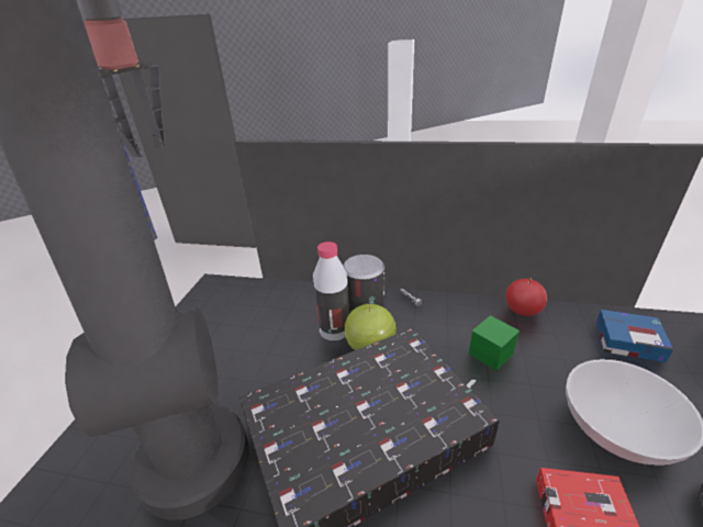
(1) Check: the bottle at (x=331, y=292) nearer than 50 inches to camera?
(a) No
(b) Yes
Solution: (b)
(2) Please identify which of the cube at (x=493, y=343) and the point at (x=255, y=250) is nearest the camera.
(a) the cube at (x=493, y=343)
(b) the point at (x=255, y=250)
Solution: (a)
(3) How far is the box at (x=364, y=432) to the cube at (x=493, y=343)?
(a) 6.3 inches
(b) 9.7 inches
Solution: (b)
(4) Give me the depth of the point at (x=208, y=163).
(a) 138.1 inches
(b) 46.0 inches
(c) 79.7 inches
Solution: (c)
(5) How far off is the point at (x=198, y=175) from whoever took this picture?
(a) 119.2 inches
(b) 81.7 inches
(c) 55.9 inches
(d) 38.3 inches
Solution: (b)
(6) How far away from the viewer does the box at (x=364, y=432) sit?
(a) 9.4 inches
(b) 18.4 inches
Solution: (b)
